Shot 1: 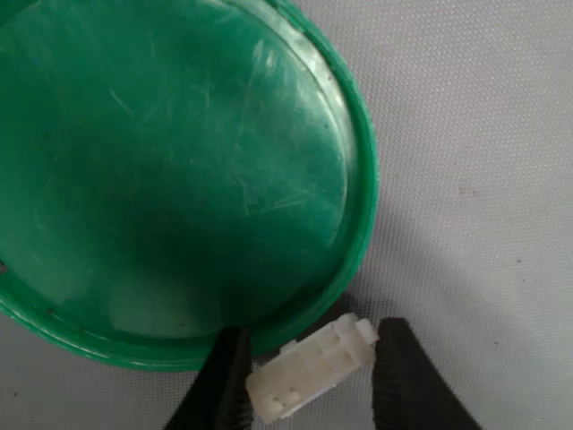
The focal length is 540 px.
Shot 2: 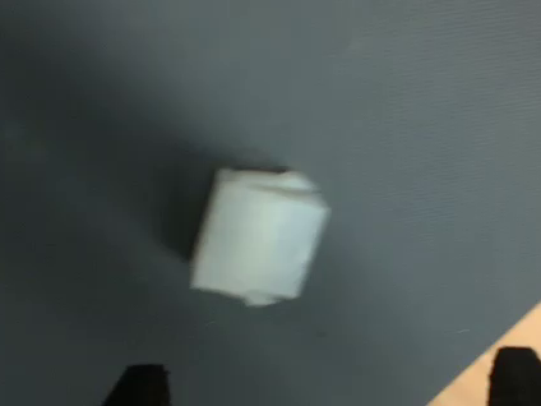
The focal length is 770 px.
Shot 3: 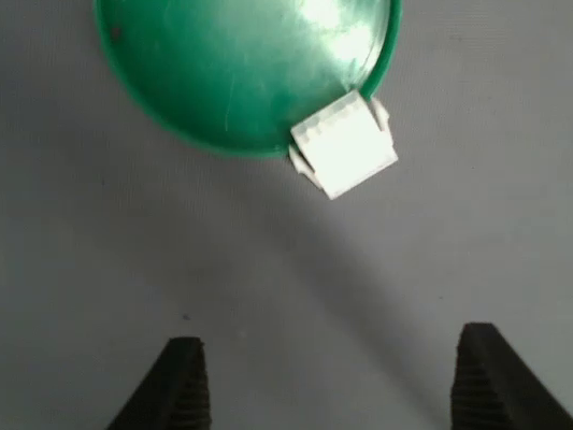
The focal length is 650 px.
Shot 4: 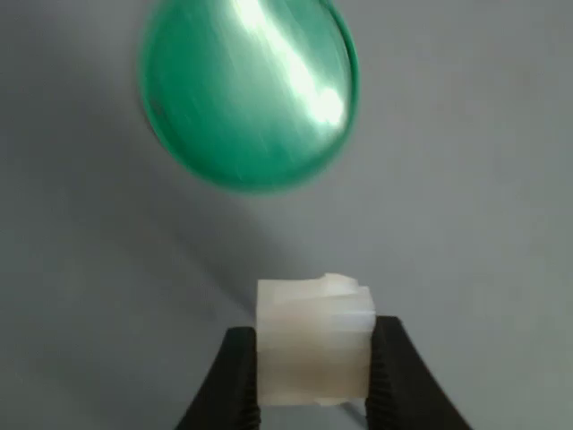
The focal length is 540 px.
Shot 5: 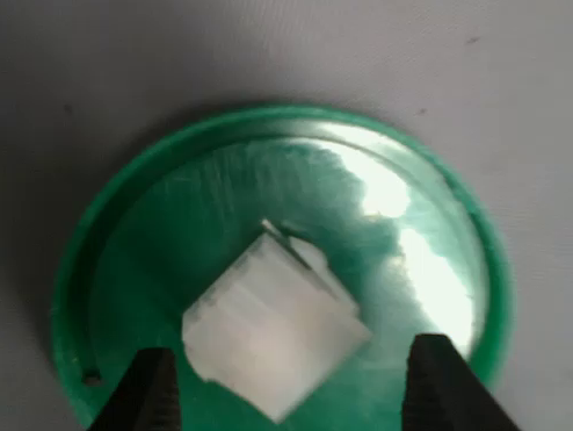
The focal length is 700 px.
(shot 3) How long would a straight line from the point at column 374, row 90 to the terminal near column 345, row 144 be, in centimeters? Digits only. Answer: 2.4
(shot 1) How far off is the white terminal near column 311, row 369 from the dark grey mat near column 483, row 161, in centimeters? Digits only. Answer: 5.4
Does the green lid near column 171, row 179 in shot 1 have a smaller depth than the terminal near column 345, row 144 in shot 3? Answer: yes
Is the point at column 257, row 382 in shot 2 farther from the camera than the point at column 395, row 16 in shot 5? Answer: yes
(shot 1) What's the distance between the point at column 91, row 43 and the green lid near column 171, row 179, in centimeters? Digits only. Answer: 2.8
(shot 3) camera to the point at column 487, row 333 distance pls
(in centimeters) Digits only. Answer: 10.5
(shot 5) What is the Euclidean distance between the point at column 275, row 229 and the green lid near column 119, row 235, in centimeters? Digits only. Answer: 3.0
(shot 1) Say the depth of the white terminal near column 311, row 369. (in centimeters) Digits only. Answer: 10.5
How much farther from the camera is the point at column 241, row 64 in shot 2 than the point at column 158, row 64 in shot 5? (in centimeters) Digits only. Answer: 3.5
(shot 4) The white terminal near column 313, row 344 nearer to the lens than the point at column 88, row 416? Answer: yes
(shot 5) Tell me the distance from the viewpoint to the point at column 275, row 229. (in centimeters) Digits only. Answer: 13.6
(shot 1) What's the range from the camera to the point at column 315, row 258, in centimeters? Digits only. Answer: 11.3
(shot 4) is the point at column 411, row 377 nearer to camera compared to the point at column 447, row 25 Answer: yes
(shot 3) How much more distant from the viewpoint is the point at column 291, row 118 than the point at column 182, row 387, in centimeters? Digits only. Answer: 9.8
